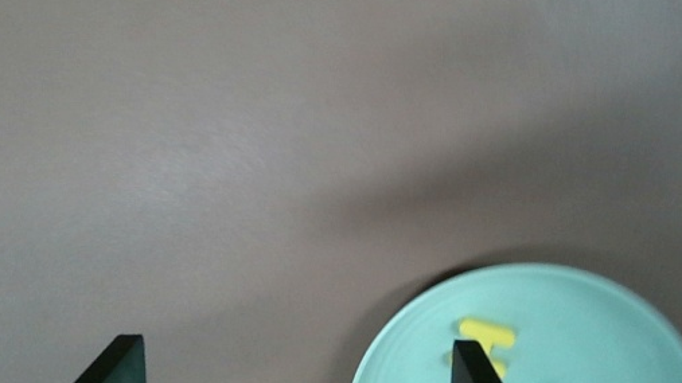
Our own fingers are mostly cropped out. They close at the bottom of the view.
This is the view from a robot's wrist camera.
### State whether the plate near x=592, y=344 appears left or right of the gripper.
right

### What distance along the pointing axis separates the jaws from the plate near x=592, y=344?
about 0.137 metres

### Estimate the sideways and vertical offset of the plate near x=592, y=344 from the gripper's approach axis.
0.163 metres right; 0.054 metres down

